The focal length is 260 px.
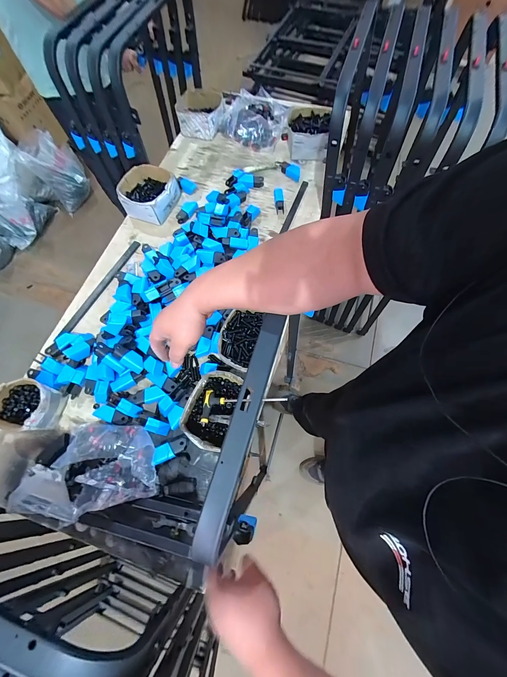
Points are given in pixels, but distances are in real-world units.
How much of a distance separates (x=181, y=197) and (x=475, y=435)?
3.301ft

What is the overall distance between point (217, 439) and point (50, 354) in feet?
1.631

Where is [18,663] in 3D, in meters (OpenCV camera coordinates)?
(-0.246, 0.339, 0.276)

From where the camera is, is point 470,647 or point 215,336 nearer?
point 470,647

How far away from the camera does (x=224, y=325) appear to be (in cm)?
63.9

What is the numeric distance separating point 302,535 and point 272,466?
30.5 cm

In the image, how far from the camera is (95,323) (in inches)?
29.22

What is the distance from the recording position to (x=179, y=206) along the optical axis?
903 millimetres

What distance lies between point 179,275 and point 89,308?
266 mm

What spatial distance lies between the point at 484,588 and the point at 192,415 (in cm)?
52.6

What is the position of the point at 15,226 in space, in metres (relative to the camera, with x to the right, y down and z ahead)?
(-1.680, -0.793, 1.868)

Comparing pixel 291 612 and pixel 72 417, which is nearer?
pixel 72 417

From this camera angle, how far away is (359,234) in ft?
0.973

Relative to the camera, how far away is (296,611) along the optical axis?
3.502ft

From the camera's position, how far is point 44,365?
66.7 centimetres

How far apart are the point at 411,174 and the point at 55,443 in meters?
1.078

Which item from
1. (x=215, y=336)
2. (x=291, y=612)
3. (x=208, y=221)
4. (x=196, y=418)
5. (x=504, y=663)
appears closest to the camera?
(x=504, y=663)

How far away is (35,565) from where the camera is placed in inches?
29.65

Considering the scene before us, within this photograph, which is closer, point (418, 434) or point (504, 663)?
point (504, 663)

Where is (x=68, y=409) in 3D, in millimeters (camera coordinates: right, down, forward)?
(-459, 177, 656)

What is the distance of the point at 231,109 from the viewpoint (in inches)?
45.31

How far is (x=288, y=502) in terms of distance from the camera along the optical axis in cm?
124.6

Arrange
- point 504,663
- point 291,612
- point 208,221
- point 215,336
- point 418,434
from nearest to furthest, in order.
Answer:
point 504,663 → point 418,434 → point 215,336 → point 208,221 → point 291,612
